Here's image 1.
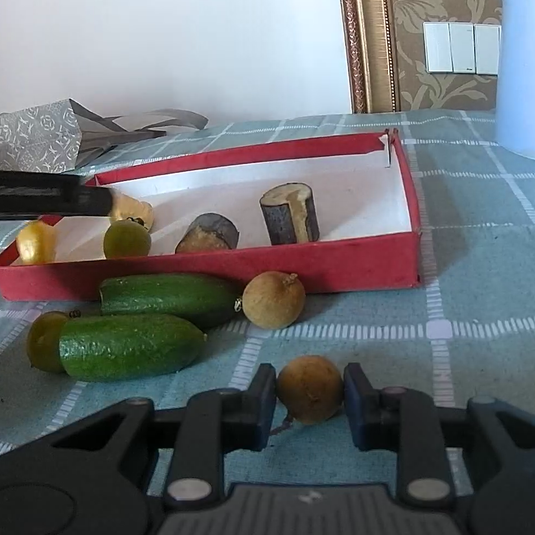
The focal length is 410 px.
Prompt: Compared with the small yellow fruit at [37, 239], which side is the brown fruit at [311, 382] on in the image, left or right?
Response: Right

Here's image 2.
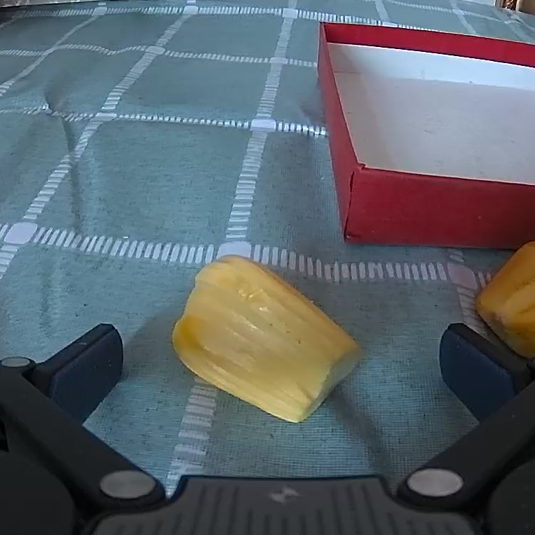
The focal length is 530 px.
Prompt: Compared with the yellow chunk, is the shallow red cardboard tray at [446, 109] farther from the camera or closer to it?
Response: Farther

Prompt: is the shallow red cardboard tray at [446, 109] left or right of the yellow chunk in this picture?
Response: Right

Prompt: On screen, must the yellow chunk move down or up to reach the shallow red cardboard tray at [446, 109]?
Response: Up

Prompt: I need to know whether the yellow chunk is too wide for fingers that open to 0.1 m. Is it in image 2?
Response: Nope

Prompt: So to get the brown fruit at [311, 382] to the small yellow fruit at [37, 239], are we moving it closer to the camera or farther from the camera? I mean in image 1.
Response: Farther

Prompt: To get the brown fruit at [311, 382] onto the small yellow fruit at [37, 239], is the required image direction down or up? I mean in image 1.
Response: Up

